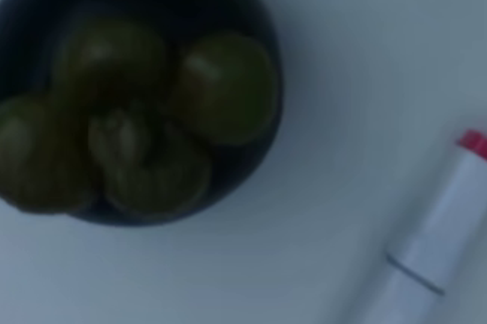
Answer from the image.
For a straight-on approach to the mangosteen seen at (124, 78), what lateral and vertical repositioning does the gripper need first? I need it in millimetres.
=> 34 to the left; 1 up
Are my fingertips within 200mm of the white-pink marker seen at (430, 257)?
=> yes
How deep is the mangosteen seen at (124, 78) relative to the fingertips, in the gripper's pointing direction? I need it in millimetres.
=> 57
